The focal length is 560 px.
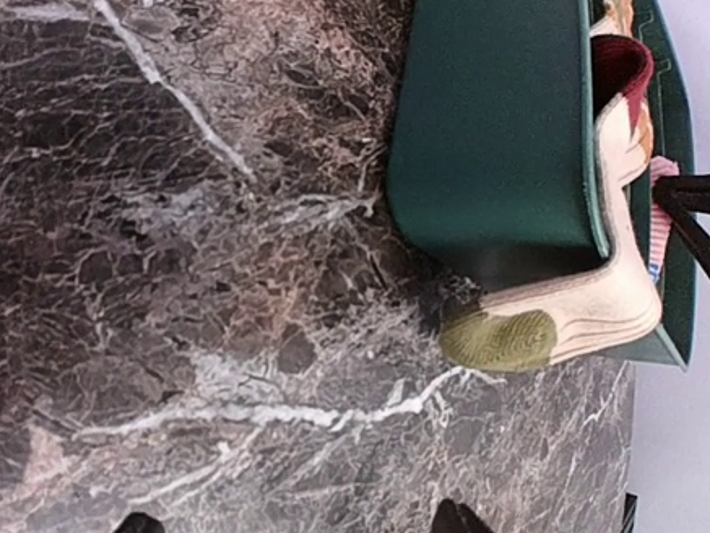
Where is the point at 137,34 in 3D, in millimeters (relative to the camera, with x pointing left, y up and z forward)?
(57, 62, 132)

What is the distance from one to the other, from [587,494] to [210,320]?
43.4 cm

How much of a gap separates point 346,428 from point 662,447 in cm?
61.0

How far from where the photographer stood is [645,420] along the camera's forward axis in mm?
632

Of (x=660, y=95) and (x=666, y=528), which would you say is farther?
(x=666, y=528)

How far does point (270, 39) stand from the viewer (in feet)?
0.550

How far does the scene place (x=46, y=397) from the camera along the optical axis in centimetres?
11.4

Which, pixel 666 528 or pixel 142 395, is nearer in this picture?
pixel 142 395

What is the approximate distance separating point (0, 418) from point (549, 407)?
1.086 ft

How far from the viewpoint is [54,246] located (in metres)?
0.117

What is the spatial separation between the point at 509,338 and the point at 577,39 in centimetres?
10.7

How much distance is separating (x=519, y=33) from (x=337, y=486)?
0.563ft

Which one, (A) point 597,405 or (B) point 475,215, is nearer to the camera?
(B) point 475,215

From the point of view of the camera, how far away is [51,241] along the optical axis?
0.380 feet

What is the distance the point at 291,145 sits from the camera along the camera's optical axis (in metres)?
0.175

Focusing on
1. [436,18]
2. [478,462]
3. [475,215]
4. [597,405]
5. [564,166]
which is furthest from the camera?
[597,405]

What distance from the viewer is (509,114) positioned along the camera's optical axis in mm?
170

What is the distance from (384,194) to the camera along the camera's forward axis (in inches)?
8.33

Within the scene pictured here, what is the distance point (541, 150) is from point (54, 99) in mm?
134

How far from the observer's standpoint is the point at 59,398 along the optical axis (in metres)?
0.117

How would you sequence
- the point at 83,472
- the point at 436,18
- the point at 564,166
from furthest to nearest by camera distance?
the point at 436,18 → the point at 564,166 → the point at 83,472

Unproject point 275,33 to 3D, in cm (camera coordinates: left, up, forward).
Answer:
(2.5, 7.6, 16.9)

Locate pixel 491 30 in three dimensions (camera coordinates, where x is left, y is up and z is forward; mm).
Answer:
(-51, 84, 186)
